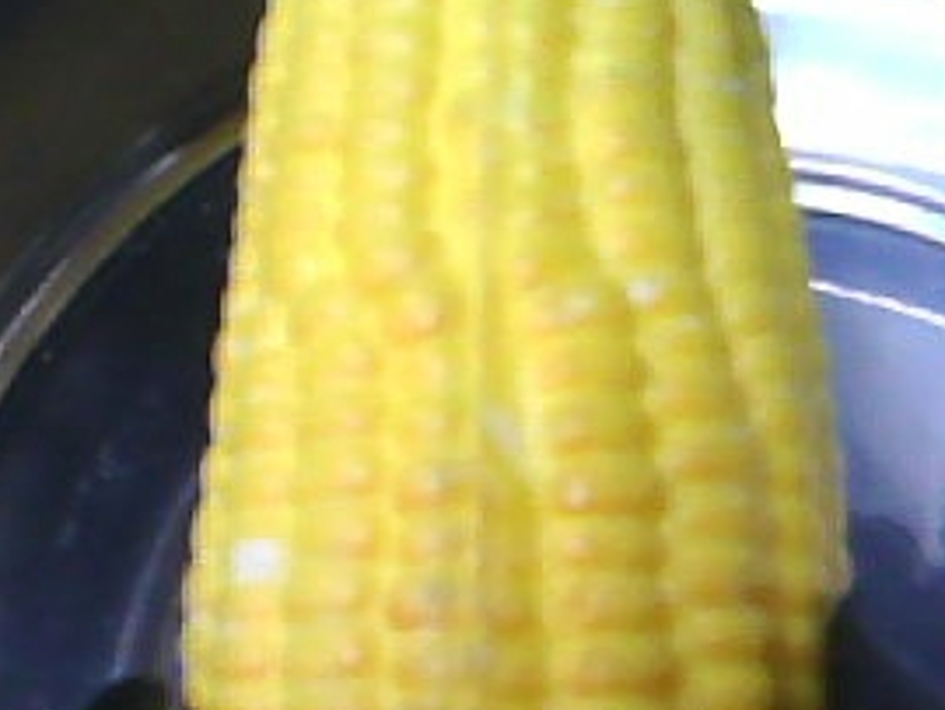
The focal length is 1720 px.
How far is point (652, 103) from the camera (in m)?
0.108
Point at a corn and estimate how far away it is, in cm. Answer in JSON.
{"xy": [512, 589], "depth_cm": 9.3}
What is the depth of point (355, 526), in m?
0.095
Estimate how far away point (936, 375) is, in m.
0.195
